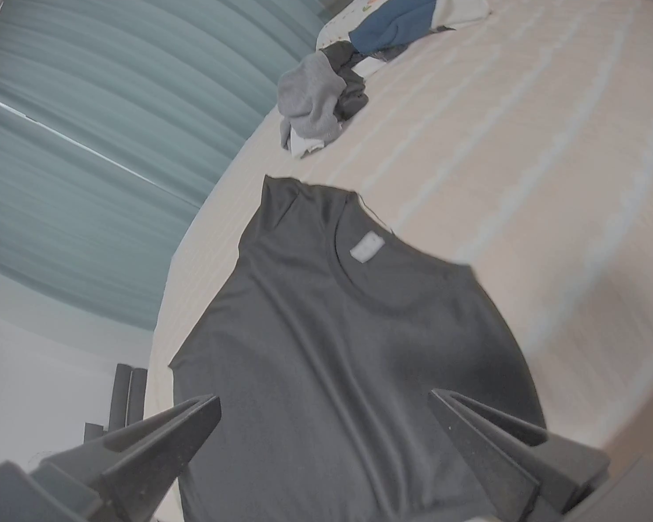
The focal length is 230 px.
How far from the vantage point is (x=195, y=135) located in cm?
123.6

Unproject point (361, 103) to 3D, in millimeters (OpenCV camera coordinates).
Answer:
(65, -288, 372)

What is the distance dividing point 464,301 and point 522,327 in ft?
0.140

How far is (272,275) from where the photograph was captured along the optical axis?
1.058ft

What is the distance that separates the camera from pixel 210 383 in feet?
1.095

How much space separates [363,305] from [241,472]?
26.7 cm

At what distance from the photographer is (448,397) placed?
0.074 metres

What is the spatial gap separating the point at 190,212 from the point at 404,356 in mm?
1801

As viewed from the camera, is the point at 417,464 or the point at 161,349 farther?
the point at 161,349

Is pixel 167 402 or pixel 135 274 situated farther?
pixel 135 274

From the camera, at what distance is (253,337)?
0.981ft

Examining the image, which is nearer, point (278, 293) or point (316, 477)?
point (316, 477)

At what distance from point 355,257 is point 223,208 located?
2.227 ft

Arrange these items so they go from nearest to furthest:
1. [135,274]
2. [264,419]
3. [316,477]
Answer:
1. [316,477]
2. [264,419]
3. [135,274]

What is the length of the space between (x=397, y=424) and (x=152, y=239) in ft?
6.650

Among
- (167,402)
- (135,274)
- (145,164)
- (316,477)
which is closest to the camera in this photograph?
(316,477)

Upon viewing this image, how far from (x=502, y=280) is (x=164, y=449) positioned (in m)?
0.199

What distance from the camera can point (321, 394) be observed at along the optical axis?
189mm

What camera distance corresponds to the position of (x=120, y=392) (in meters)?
1.369

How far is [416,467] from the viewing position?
0.111m

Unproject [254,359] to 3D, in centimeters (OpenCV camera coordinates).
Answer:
(-9.7, 13.0, 27.8)

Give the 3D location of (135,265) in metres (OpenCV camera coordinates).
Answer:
(-1.649, 0.008, 1.600)

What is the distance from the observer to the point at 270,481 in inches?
6.94
